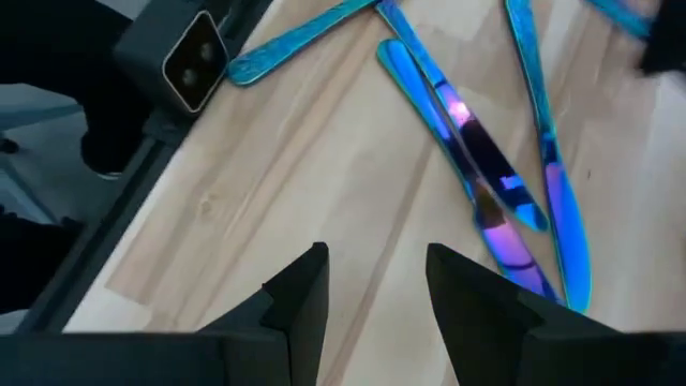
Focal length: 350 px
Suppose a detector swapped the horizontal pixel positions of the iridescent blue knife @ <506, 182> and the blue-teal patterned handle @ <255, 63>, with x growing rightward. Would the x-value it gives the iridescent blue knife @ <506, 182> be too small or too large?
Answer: too small
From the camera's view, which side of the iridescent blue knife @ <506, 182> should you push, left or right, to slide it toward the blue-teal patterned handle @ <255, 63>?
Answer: right
